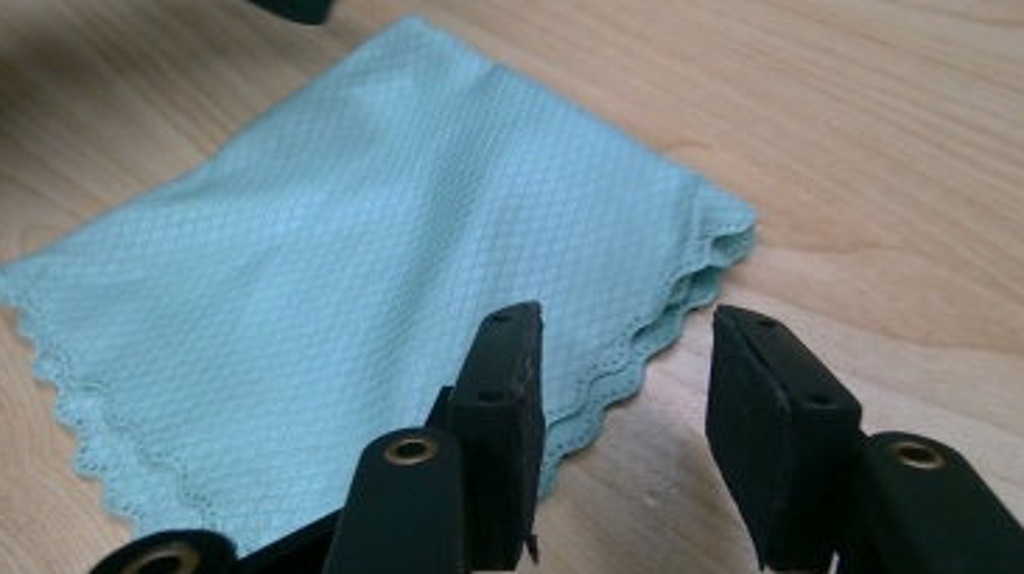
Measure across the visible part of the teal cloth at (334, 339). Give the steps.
True span ~ 13.4 cm
Opposite edges: (105, 480), (647, 149)
Span in the image = sqrt((647 - 105)**2 + (480 - 149)**2) = 635 px
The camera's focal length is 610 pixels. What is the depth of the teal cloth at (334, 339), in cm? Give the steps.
Depth = focal length * true span / span in the image = 610 * 13.4 / 635 = 12.9 cm
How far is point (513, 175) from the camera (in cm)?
14.1
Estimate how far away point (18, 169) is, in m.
0.171
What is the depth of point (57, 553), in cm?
11.6
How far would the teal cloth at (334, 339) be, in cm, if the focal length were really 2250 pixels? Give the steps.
Depth = focal length * true span / span in the image = 2250 * 13.4 / 635 = 47.5 cm
